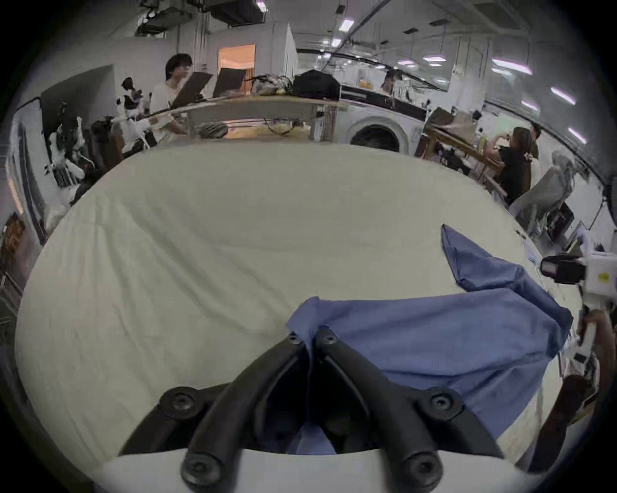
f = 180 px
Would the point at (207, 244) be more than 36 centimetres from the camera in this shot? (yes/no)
No.
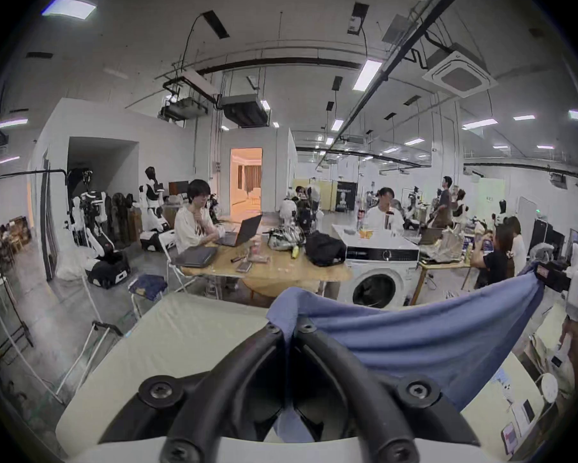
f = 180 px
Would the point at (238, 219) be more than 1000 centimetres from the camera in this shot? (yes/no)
No.
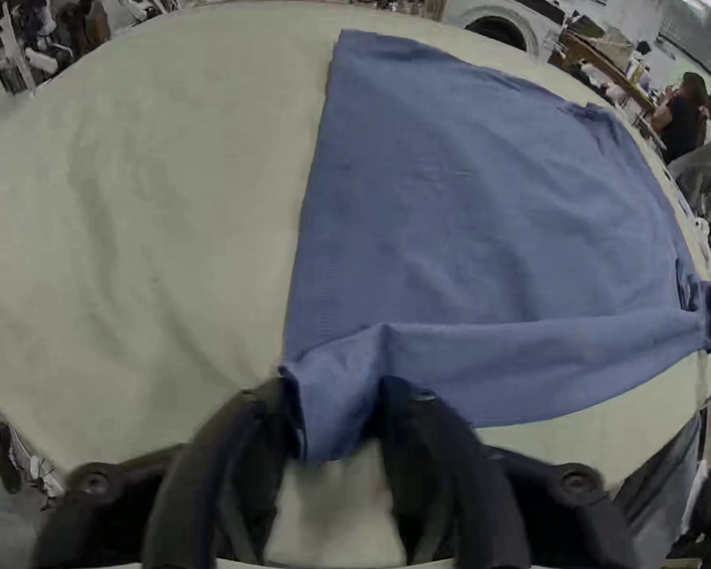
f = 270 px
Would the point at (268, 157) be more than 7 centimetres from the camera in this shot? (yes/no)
Yes.
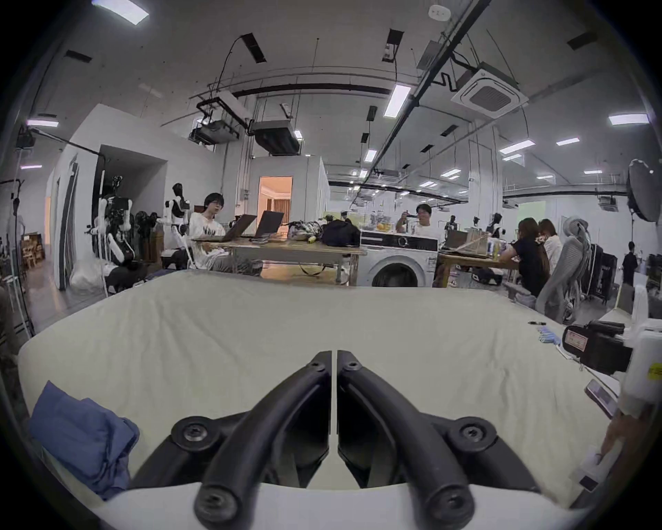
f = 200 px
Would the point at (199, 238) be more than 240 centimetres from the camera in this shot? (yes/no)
No.
